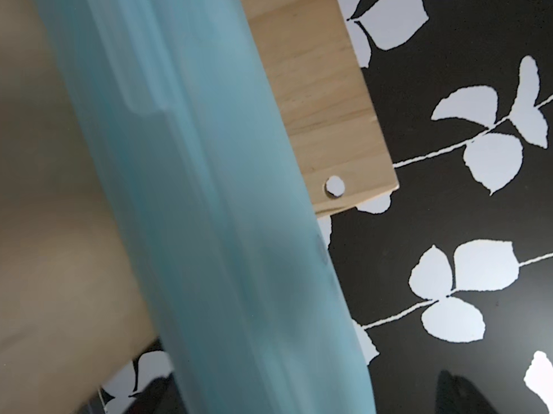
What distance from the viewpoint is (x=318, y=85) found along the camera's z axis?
0.451 feet

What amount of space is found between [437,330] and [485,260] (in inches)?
4.62

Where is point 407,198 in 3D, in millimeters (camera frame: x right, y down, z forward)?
(193, -13, 536)

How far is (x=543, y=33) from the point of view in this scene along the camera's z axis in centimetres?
46.9

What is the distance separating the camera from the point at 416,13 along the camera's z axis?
508 millimetres

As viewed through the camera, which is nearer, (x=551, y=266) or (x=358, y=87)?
(x=358, y=87)

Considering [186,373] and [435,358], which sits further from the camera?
[435,358]

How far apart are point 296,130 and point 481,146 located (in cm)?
46.2

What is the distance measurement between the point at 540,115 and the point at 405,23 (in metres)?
0.225

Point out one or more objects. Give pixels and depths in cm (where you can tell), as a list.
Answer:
- wooden shelf (296,26): 13.7 cm
- light blue pencil case (195,202)

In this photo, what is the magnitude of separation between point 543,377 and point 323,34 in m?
0.596

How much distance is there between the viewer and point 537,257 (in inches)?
19.66

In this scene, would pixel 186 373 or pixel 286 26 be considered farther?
pixel 286 26

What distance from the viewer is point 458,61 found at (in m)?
0.500

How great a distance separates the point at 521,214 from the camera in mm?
499

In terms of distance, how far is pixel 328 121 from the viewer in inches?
5.44

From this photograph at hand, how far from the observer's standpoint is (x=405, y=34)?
51.4 centimetres

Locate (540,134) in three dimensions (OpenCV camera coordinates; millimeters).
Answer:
(367, -94, 482)
